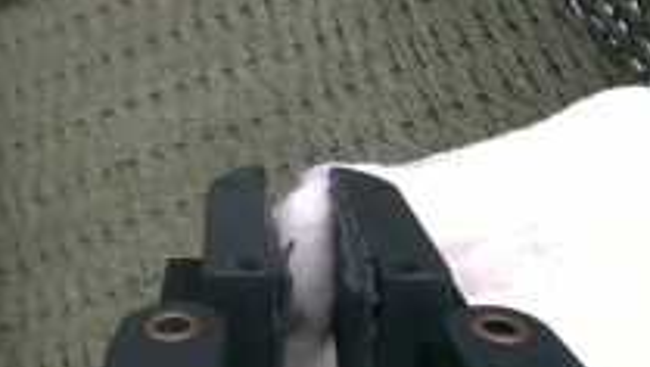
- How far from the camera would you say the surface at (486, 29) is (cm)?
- The depth is 28.5 cm.
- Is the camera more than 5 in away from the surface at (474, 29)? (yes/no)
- Yes.
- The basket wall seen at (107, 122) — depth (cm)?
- I'd estimate 26.6 cm.
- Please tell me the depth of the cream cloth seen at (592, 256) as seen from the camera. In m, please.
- It's 0.139 m away.
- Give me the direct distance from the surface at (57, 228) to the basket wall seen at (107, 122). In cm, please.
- 4.9 cm or so.
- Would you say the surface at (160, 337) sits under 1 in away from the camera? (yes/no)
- No.
